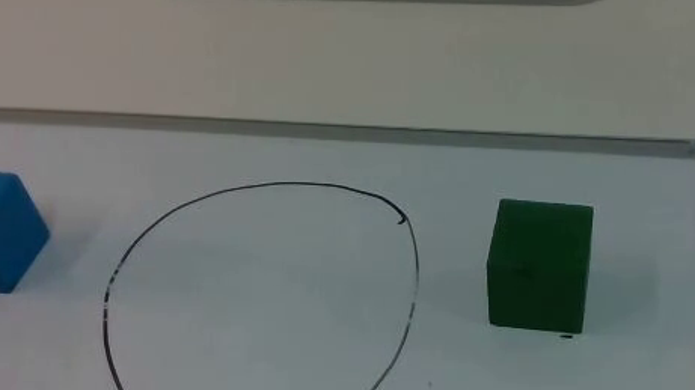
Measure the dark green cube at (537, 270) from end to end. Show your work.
Real size ≈ 6.6 cm
Edge pixels: (532, 329), (544, 203)
Apparent size = √((544 − 532)² + (329 − 203)²) = 127 px
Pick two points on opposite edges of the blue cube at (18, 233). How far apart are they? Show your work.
Real size ≈ 6.1 cm
Edge pixels: (18, 178), (18, 282)
Apparent size = 282 − 178 = 104 px
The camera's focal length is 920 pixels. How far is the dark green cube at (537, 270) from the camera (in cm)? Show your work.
Depth = focal length × real size ÷ apparent size = 920 × 6.6 ÷ 127 = 47.8 cm
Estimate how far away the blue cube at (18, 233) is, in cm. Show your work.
Depth = focal length × real size ÷ apparent size = 920 × 6.1 ÷ 104 = 54.0 cm
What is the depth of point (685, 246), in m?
0.523
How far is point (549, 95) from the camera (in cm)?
63.4
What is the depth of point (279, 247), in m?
0.548
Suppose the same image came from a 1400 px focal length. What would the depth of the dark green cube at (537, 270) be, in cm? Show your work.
Depth = focal length × real size ÷ apparent size = 1400 × 6.6 ÷ 127 = 72.8 cm
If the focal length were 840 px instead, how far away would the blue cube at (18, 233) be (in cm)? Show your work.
Depth = focal length × real size ÷ apparent size = 840 × 6.1 ÷ 104 = 49.3 cm
